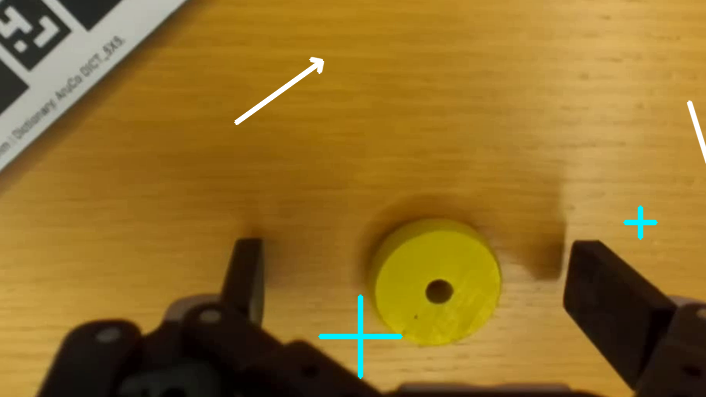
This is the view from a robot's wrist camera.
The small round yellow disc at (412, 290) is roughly 3.6 cm across.
